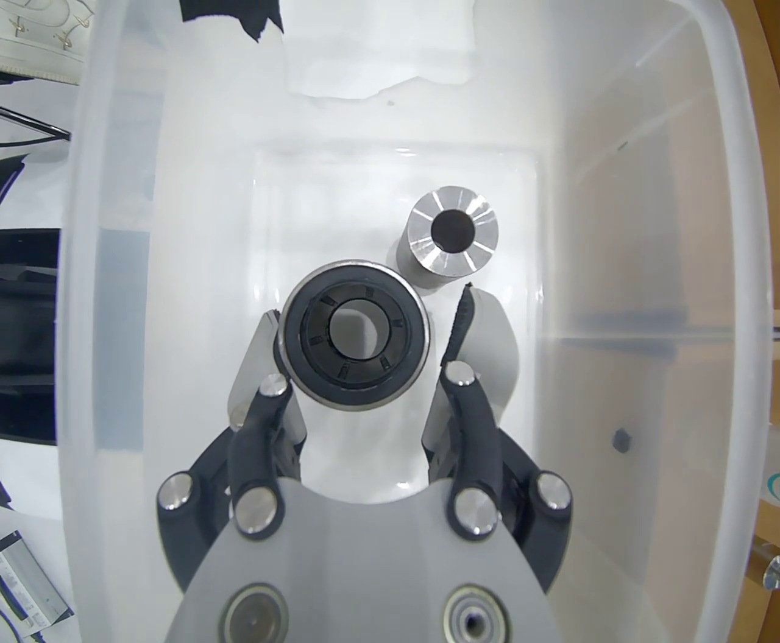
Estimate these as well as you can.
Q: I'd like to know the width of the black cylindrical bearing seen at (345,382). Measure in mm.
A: 51 millimetres
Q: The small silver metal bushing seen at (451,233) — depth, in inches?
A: 4.7 inches
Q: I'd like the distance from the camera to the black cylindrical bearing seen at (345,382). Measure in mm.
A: 100 millimetres
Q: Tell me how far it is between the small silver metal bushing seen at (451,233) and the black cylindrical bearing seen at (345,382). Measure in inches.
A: 2.8 inches
